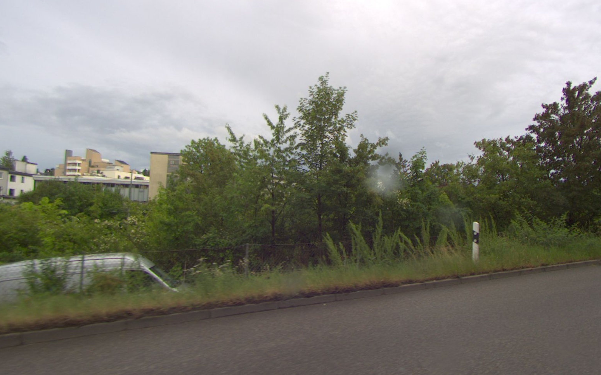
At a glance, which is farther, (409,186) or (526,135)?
(526,135)

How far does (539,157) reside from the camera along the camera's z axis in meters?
17.5

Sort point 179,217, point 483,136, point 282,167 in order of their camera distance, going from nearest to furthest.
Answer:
point 282,167
point 179,217
point 483,136

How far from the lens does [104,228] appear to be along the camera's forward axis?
1619 centimetres

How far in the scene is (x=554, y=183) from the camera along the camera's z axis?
50.1 feet

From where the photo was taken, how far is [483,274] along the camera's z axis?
7.89 metres

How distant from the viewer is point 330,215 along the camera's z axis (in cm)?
1476

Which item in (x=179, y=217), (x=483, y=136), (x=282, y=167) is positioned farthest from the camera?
(x=483, y=136)

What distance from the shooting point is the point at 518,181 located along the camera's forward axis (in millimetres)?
15321

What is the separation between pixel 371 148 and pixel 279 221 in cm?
449

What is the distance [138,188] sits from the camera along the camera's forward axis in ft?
206

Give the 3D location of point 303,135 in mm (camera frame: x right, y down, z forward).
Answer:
(105, -1798, 13811)

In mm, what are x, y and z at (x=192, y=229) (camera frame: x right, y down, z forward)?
(-4506, 1680, 15861)

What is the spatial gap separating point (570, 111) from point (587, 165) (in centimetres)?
236

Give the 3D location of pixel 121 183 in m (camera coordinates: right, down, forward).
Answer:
(-29.56, -0.57, 63.35)

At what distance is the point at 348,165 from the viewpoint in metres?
13.3

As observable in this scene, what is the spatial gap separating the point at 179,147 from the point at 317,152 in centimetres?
4897

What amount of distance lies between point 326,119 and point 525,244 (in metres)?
8.51

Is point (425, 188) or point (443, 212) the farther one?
point (425, 188)

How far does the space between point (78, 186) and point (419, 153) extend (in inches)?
2086

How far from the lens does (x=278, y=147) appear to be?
1476 cm

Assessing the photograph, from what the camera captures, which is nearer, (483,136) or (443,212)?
(443,212)

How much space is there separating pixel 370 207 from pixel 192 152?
45586 mm
